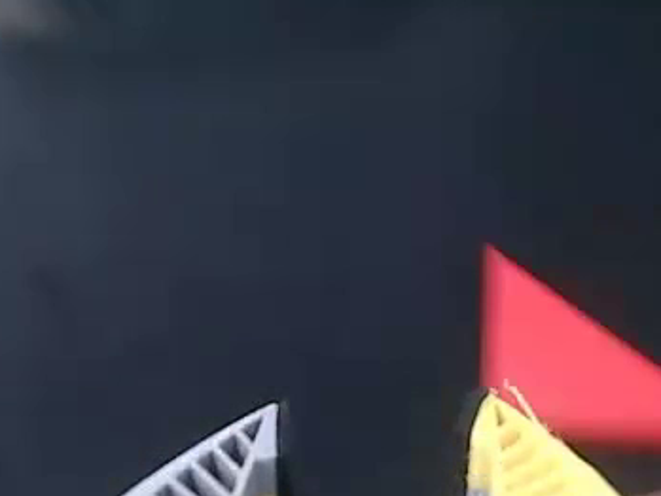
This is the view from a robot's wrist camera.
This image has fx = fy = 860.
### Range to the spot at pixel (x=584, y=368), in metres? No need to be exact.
0.28 m.

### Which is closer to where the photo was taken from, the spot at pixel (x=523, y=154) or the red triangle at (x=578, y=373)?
The red triangle at (x=578, y=373).

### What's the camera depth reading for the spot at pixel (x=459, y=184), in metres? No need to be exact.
0.36 m.

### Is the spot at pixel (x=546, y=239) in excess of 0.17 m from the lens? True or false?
True.

